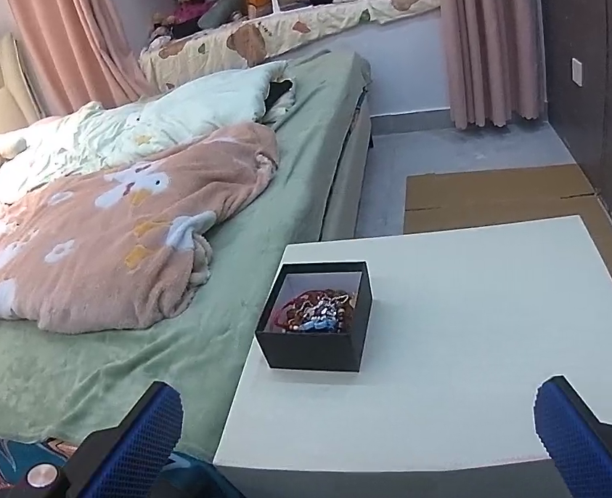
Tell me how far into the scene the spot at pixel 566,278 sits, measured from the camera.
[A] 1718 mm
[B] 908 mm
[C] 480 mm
C
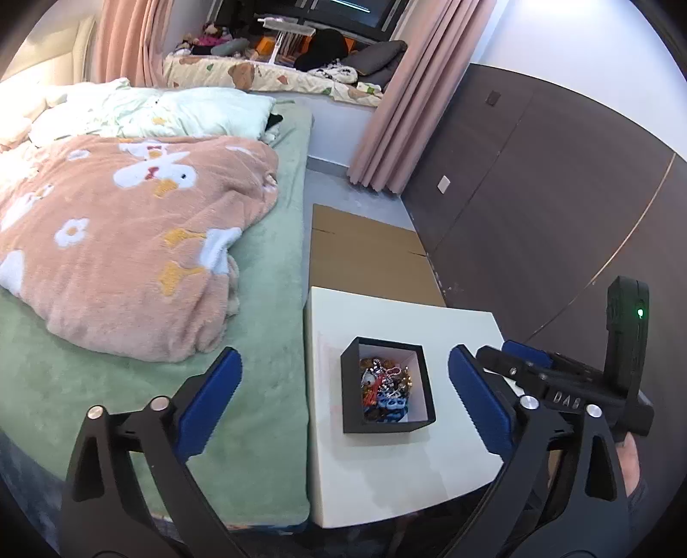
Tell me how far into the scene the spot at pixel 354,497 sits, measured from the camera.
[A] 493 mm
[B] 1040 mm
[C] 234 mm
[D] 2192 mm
C
